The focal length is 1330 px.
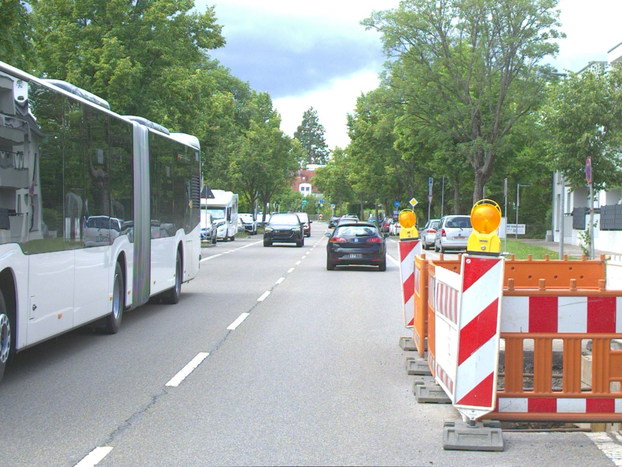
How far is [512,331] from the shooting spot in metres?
9.16

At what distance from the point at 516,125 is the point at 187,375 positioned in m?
63.3

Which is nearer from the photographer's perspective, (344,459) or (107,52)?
(344,459)

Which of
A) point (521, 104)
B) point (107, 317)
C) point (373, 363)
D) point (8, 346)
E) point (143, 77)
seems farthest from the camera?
point (521, 104)

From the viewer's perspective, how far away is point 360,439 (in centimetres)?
948

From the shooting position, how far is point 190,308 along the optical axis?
22.2 m

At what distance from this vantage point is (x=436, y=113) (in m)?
69.9

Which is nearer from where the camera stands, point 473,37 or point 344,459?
point 344,459

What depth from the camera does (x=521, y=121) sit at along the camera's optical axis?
68125mm

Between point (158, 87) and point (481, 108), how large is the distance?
920 inches

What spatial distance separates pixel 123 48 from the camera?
47.4 meters

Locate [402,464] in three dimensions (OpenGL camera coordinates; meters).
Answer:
(0.58, -1.47, -8.53)

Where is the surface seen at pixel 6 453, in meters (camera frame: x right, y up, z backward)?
(-2.01, -1.44, -8.84)

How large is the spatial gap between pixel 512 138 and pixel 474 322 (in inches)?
2466

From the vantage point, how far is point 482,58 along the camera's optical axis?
242 feet

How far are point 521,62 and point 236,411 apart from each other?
60627mm

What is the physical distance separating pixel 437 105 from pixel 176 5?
23.7 meters

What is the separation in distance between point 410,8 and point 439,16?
120 inches

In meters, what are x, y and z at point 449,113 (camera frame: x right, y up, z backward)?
(7.37, 6.37, -71.10)

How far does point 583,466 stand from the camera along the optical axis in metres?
8.54

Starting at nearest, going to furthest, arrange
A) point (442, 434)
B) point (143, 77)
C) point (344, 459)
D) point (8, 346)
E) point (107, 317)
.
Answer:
point (344, 459), point (442, 434), point (8, 346), point (107, 317), point (143, 77)

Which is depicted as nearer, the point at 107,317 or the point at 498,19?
the point at 107,317

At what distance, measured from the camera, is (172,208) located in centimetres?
2104
